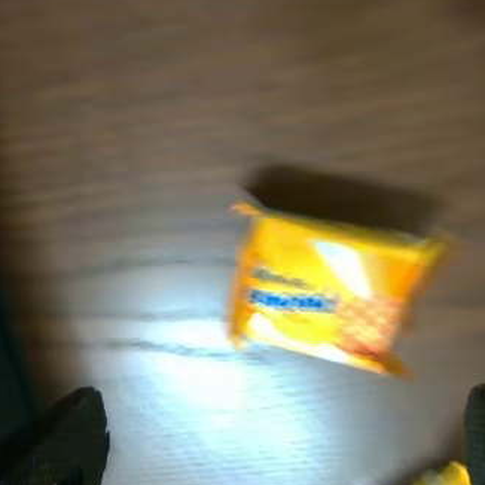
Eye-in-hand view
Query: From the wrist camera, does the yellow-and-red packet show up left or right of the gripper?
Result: Right.
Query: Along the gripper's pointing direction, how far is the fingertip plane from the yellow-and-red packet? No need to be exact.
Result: 8cm.
